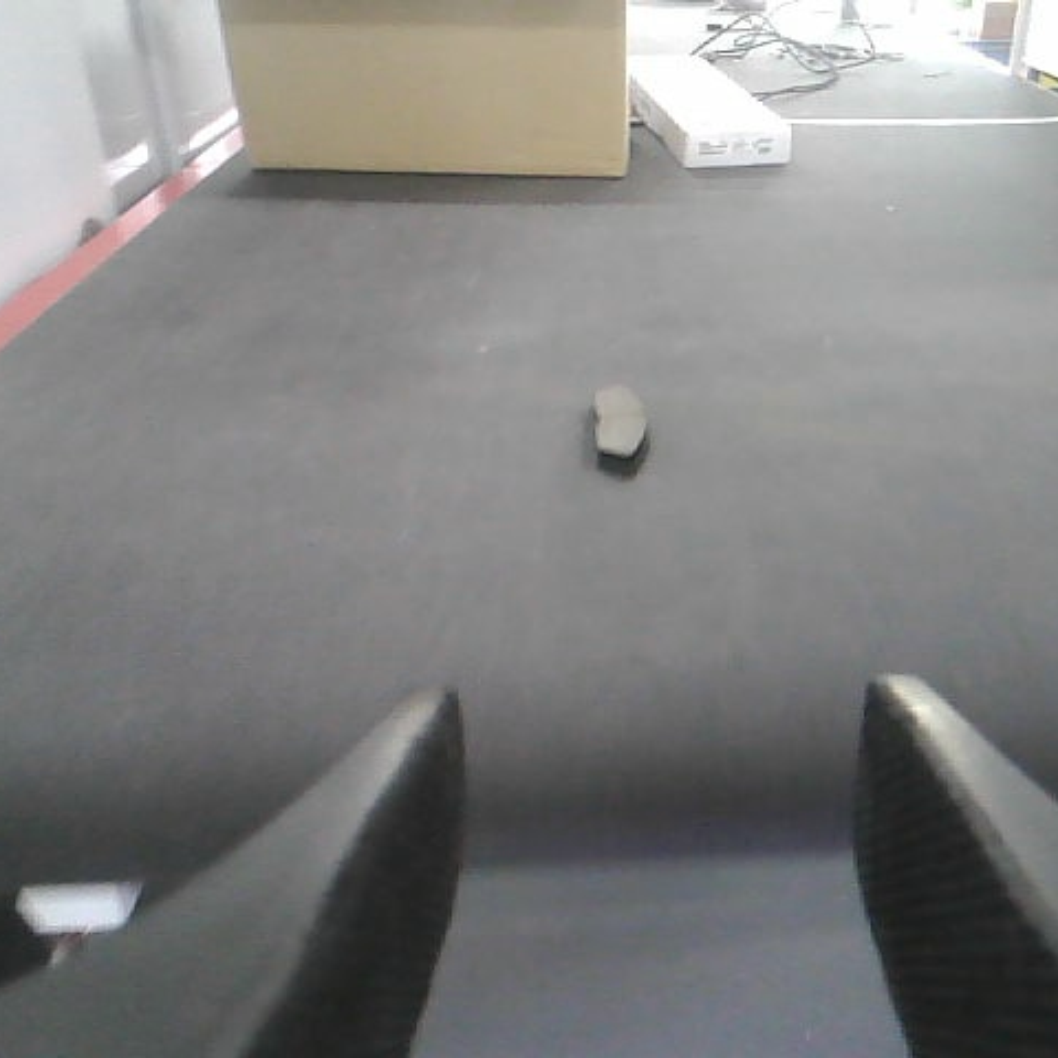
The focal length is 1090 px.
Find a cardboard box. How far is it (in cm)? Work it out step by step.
Position in the image: (400, 87)
Opposite edges: (234, 88), (624, 88)
Apparent span = 624 - 234 = 390 px
Real span ~ 44.8 cm
Depth = focal length * real span / apparent span = 1090 * 44.8 / 390 = 125.2 cm
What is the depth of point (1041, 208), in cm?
123.9
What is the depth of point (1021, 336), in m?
0.897
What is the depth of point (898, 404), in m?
0.688
